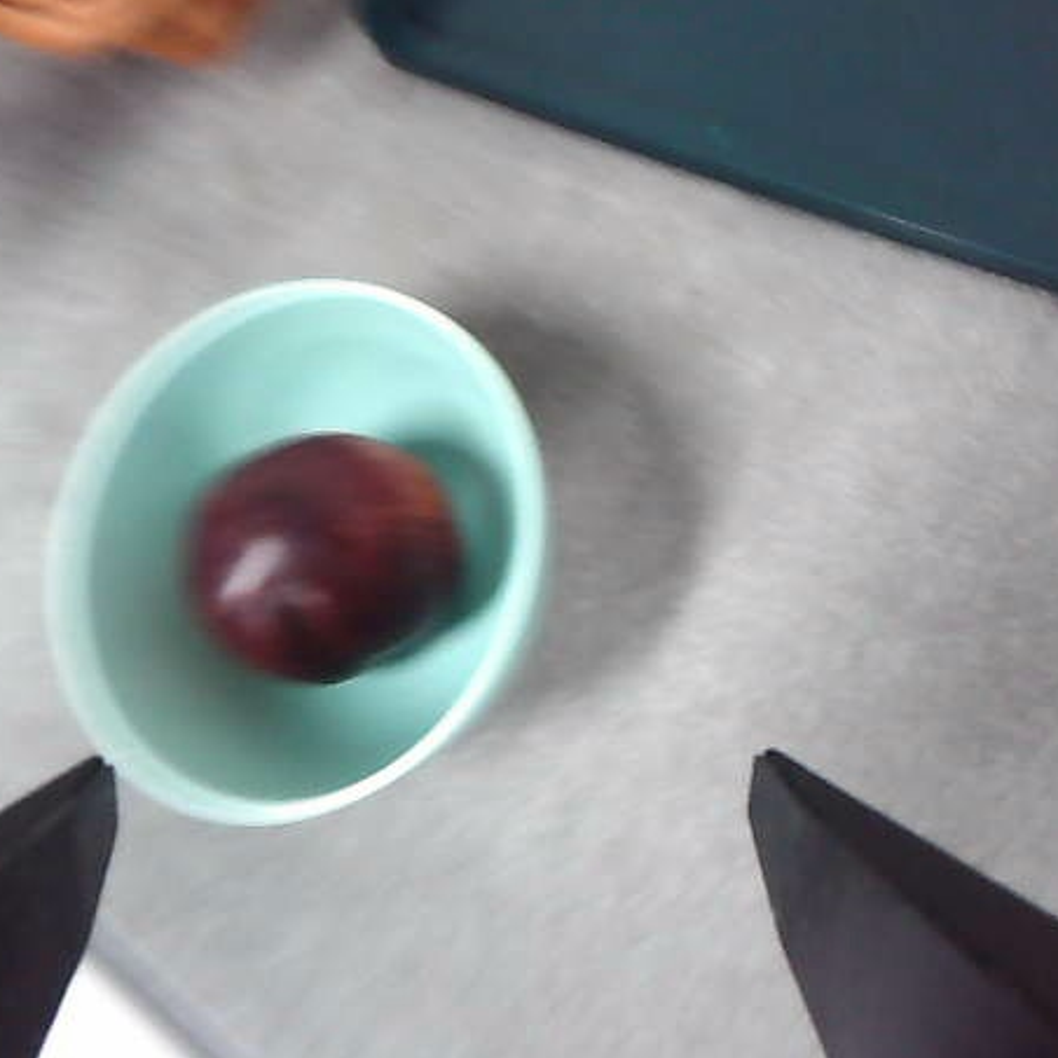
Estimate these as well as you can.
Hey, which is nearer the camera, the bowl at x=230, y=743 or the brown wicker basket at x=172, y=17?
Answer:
bowl
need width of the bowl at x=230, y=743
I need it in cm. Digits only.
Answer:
11.5
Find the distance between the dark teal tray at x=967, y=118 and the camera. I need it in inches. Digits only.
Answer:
9.5
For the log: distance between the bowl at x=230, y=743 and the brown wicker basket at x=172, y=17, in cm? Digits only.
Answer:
21.0
